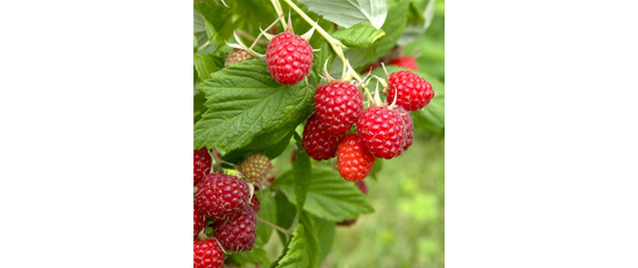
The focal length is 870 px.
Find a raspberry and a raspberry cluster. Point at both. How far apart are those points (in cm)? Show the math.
Raspberry: pixel (221, 196), depth ≈ 35.2 cm
Raspberry cluster: pixel (367, 122), depth ≈ 34.0 cm
Difference across the image ≈ 6.6 cm
Depth difference = 35.2 − 34.0 = 1.2 cm
Total distance = √(difference across the image² + depth difference²) = √(6.6² + 1.2²) = 6.7 cm
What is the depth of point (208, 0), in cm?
38.7
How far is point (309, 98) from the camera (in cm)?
35.8
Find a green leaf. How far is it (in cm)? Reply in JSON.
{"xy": [249, 108], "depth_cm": 35.7}
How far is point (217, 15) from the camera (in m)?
0.39
